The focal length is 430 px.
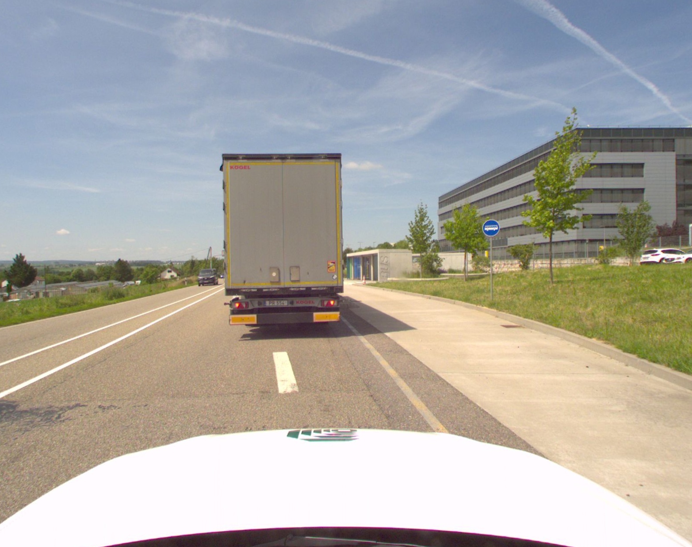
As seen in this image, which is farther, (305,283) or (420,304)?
(420,304)

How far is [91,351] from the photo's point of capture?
8.16 m

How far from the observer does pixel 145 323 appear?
40.9 feet

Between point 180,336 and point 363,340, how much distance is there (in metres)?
4.29

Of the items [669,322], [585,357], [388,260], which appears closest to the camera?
[585,357]

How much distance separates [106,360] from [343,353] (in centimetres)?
416

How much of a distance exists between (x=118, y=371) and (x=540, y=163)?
52.4 ft

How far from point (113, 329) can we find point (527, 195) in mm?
15414

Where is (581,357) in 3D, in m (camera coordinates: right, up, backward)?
(3.79, -1.34, -7.29)

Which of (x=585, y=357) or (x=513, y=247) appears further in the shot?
(x=513, y=247)

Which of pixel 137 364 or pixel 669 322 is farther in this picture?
pixel 669 322

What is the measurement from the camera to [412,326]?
36.0 ft

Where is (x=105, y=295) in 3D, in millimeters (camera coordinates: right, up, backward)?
(-16240, -1460, -27771)

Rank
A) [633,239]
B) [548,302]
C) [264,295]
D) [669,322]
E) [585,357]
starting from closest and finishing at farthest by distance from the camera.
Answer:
[585,357]
[669,322]
[264,295]
[548,302]
[633,239]

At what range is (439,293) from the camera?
790 inches

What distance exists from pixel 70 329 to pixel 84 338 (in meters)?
2.72

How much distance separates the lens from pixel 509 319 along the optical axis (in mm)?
12352

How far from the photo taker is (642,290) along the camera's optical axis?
38.5 feet

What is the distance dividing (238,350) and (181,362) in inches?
52.0

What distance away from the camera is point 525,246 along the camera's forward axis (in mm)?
36629

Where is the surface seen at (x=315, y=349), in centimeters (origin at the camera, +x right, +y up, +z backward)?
(-61, -139, -794)

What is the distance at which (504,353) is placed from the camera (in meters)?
7.58

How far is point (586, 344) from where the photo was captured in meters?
8.20
